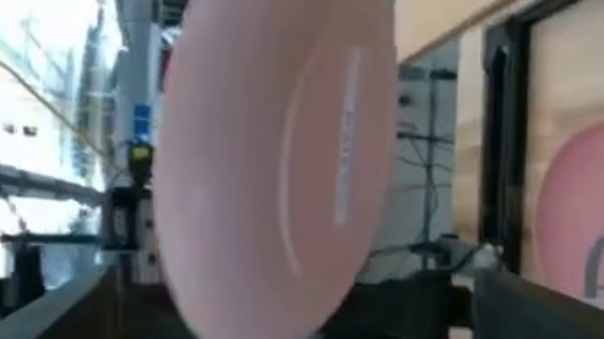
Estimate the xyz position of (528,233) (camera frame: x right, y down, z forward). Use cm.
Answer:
(28.0, 8.1, 73.5)

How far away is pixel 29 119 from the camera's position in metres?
4.265

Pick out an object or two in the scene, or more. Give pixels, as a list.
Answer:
- plate (278,133)

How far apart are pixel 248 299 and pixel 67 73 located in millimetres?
4954

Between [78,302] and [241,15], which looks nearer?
[78,302]

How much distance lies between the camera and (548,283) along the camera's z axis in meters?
0.679

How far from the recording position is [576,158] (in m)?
0.649

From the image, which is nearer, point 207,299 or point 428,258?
point 207,299

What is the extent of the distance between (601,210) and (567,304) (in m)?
0.584

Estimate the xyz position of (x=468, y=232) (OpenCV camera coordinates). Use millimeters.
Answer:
(245, 94, 871)

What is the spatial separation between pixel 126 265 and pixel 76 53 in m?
4.890

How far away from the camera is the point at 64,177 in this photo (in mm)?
4489

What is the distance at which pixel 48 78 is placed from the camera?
4457mm

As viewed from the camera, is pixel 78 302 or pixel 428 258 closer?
pixel 78 302

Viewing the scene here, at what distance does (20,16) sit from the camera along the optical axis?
425.9cm

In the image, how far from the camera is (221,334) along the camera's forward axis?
223mm

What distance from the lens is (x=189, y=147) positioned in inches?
7.91

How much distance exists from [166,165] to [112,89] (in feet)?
16.265
